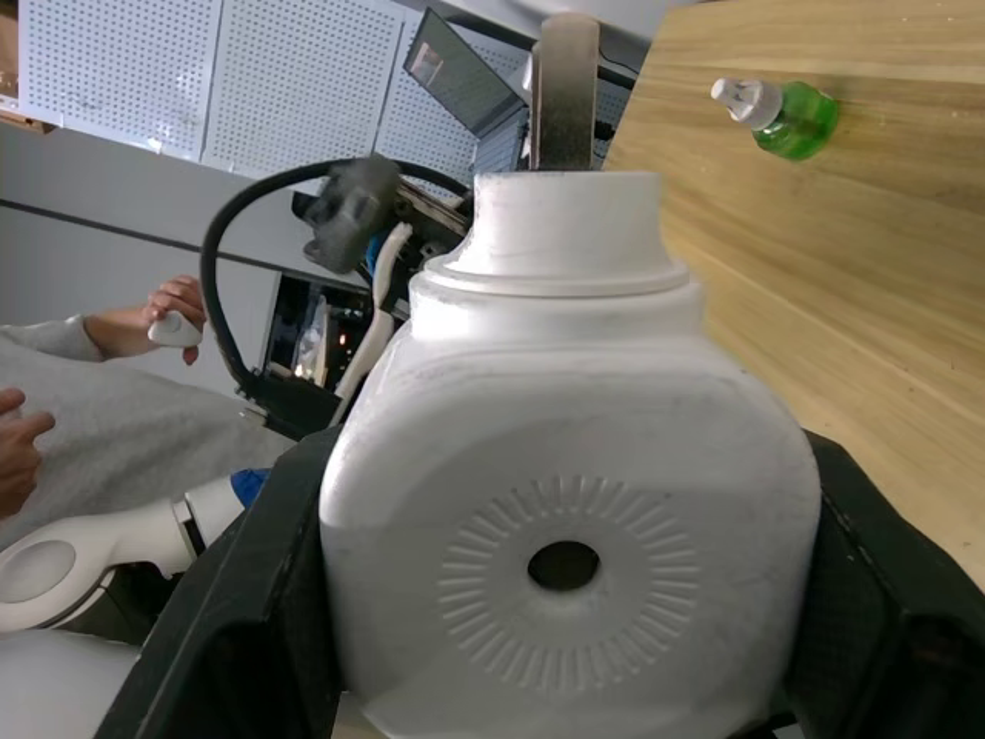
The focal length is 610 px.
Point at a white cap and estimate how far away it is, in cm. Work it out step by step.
Pixel: (754, 100)
Edges: (714, 83), (777, 114)
Size in the image = sqrt((777 - 714)**2 + (114 - 83)**2) = 70 px
Physical size ~ 4.5 cm
Distance from the camera = focal length * physical size / size in the image = 610 * 4.5 / 70 = 39.2 cm
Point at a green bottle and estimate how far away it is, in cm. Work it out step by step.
Pixel: (791, 119)
Edges: (715, 82), (828, 138)
Size in the image = sqrt((828 - 715)**2 + (138 - 82)**2) = 126 px
Physical size ~ 8.1 cm
Distance from the camera = focal length * physical size / size in the image = 610 * 8.1 / 126 = 39.2 cm
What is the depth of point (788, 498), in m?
0.065
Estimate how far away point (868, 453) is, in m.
0.317
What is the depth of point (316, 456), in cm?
7.9
